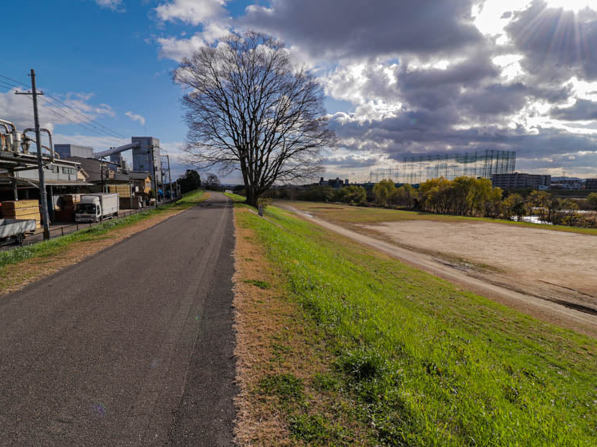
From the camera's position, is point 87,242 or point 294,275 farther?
point 87,242

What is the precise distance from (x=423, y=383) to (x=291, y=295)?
12.7ft

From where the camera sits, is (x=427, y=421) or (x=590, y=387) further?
(x=590, y=387)

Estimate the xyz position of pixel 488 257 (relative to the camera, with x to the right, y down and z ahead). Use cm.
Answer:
(1678, 302, 2458)

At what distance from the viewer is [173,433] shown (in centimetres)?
320

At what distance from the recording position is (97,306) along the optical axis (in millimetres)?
6519

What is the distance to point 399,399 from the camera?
147 inches

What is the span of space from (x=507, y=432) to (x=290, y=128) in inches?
1459

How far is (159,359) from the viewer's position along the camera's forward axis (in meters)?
4.61

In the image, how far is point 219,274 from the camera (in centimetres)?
903

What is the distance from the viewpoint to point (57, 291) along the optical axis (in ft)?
24.0

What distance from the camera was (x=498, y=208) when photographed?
252 feet

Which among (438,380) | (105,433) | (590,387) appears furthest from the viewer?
(590,387)

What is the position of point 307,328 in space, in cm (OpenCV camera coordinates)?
(17, 218, 569)

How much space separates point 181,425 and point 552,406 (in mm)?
5600

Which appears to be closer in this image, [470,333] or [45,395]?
[45,395]

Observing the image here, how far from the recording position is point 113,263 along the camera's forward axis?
10.1 metres

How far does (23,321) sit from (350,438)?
6921 millimetres

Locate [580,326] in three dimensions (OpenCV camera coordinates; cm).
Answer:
(1089, 398, 1081)

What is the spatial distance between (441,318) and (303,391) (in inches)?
281

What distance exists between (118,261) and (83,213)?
23.7 m

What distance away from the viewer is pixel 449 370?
15.3ft

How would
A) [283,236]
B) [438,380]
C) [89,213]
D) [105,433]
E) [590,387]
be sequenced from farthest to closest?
[89,213] → [283,236] → [590,387] → [438,380] → [105,433]
